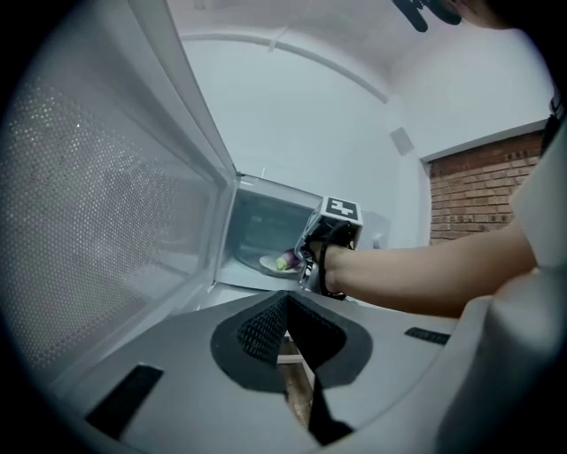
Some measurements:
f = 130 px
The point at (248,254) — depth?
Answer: It's 336mm away.
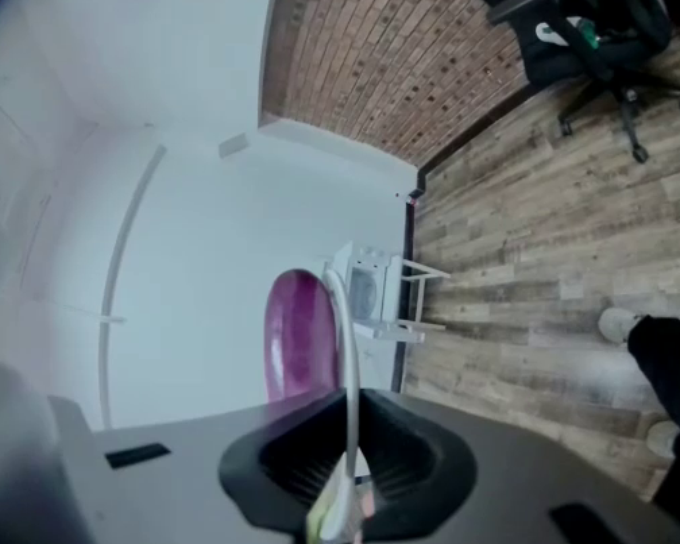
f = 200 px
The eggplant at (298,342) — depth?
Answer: It's 123mm away.
